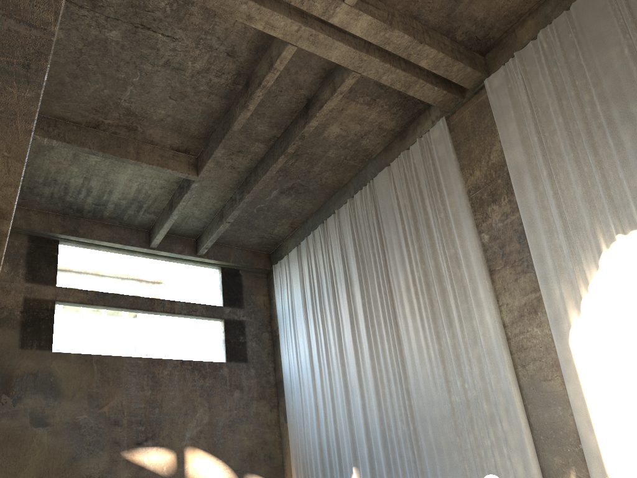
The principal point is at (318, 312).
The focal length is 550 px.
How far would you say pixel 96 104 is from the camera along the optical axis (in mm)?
11128

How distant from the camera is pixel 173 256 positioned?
1628cm

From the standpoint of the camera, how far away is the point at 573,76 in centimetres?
919

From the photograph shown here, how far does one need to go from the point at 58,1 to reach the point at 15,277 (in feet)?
40.5

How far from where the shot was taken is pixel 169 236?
16.2 metres

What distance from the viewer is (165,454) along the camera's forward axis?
46.6 ft

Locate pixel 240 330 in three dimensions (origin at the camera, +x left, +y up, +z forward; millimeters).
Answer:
(2398, -548, 16790)

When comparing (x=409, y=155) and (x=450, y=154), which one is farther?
(x=409, y=155)

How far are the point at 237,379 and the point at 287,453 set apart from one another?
2.58 m

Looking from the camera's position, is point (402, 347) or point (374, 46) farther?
point (402, 347)

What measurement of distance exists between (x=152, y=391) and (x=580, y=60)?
39.8 feet

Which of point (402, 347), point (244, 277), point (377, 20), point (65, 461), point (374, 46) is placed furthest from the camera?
point (244, 277)

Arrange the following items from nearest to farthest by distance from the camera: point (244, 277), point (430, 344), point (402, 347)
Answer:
point (430, 344) → point (402, 347) → point (244, 277)

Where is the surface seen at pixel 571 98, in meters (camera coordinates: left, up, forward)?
(-4.22, 3.57, 9.12)

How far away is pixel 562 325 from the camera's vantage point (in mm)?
8858

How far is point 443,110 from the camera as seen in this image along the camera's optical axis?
11919 millimetres

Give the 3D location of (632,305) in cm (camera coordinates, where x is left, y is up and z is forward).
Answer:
(-458, 10, 798)

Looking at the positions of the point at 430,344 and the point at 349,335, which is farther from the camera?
the point at 349,335

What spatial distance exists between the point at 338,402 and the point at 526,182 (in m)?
6.89

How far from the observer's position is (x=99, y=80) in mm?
10577

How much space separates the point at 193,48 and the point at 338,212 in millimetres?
5782

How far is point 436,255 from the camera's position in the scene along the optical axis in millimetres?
11441

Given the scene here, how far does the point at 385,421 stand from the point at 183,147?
25.5ft
